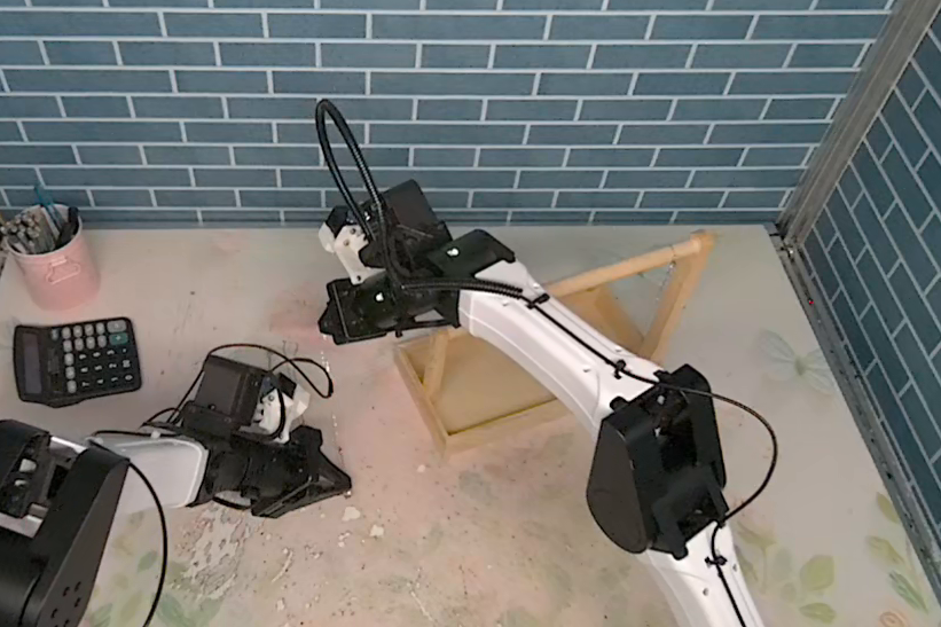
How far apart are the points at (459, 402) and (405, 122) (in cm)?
38.1
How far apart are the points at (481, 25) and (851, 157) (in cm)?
55.3
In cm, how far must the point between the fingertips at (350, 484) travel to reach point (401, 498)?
6.5
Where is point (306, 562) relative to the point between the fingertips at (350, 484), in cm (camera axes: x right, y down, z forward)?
-4.7, 7.9, -2.6
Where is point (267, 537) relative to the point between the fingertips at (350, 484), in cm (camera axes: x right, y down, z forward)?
-9.1, 5.6, -0.9
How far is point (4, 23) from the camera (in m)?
1.013
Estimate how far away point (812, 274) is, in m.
1.246
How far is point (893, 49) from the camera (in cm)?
102.6
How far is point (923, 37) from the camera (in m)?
0.998
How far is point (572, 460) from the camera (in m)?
0.998
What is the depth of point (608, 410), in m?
0.622
